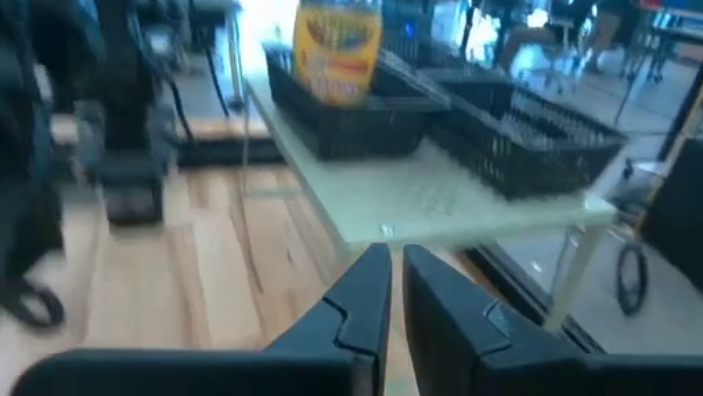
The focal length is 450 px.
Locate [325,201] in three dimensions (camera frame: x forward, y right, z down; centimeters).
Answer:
(29.4, -1.6, 0.2)

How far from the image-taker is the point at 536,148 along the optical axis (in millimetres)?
295

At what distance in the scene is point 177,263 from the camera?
446 millimetres

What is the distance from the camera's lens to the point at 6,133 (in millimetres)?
229

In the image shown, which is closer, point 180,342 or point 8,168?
point 8,168

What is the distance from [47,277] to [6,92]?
24.4cm

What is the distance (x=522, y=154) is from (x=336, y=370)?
291 mm

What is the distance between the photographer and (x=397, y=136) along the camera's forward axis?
1.134 feet

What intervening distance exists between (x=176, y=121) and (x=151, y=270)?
0.319 metres

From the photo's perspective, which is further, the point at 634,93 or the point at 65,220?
the point at 634,93

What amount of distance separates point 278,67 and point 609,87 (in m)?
4.709

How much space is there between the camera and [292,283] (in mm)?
445

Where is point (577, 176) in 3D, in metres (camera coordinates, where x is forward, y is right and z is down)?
(0.332, 0.170, -0.016)

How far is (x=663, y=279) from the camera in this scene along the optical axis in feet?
6.606

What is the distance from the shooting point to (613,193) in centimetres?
267.1

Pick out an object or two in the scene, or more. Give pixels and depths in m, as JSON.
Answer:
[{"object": "pale green shelf", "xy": [460, 202], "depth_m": 0.317}, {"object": "crayon box", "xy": [335, 46], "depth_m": 0.384}]

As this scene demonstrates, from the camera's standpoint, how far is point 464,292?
0.077 m

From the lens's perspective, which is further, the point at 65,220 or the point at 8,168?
the point at 65,220
